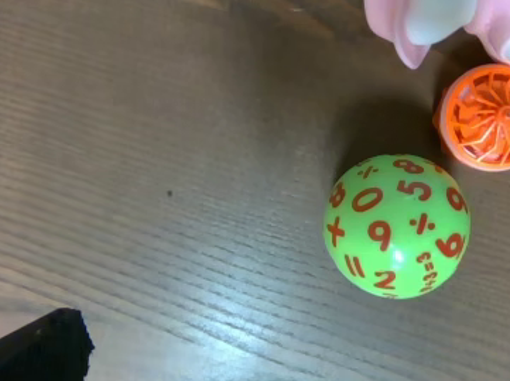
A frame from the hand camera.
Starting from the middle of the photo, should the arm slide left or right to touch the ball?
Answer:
right
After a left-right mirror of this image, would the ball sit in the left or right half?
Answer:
left
